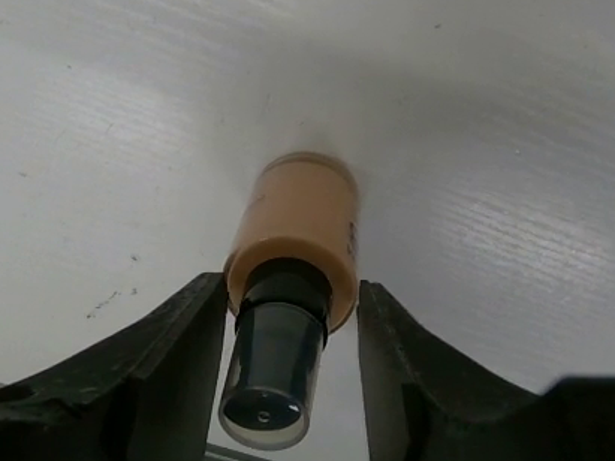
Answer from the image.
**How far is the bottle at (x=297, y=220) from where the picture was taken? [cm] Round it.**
15

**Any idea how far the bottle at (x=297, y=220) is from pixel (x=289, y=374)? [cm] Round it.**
5

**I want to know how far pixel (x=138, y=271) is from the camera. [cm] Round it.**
22

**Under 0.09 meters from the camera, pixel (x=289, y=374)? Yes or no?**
No

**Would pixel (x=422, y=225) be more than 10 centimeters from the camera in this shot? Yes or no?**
Yes

